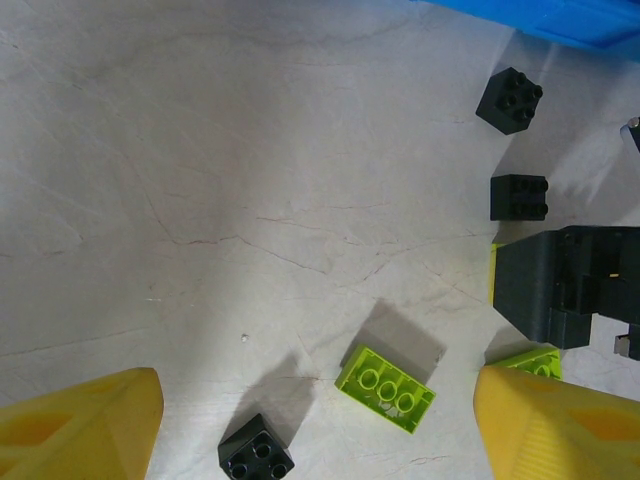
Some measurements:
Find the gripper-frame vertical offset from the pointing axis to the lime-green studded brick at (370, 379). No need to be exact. The gripper should go 12 centimeters down.
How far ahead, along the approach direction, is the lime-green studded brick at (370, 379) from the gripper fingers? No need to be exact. Approximately 12 centimeters.
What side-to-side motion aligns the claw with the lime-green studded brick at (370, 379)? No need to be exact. 4 centimeters to the right, roughly.
